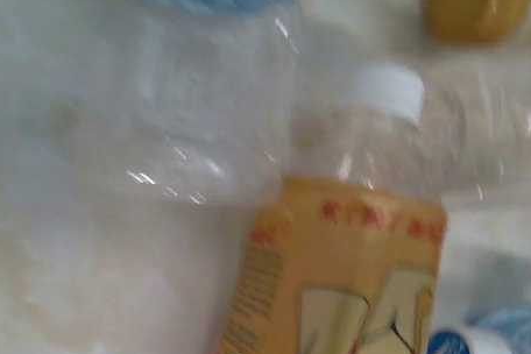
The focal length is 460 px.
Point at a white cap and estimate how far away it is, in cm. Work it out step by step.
Pixel: (384, 87)
Endpoints: (348, 78), (422, 98)
Size in the image = √((422 - 348)² + (98 - 78)²) = 77 px
Actual size ≈ 2.6 cm
Depth = focal length · actual size / size in the image = 460 · 2.6 / 77 = 15.5 cm
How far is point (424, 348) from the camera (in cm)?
14.5
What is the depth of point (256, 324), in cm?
14.8
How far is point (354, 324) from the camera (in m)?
0.132
